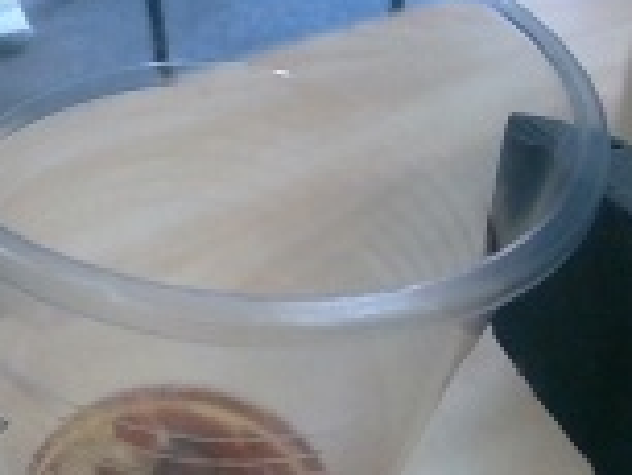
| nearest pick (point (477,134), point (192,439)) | point (192,439) |
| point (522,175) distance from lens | 9.6 centimeters |
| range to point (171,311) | 6.7 centimeters |
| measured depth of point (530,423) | 29.8 centimeters |
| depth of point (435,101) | 11.0 centimeters |
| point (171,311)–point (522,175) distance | 4.4 centimeters |
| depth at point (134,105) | 12.4 centimeters |
